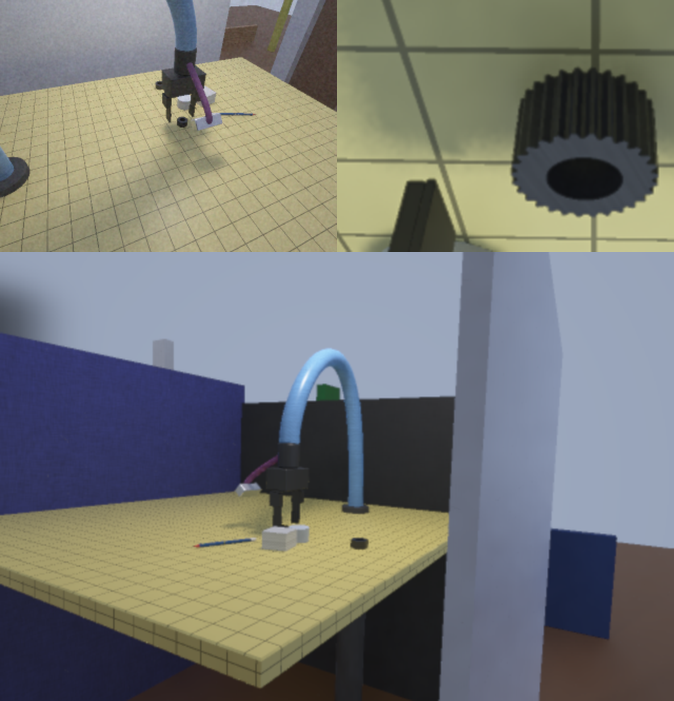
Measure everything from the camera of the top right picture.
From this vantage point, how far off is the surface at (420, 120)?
13.4 cm
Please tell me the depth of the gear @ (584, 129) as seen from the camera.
10.7 cm
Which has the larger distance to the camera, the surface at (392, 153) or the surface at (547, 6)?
The surface at (392, 153)
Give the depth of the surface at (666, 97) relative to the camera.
11.9 cm
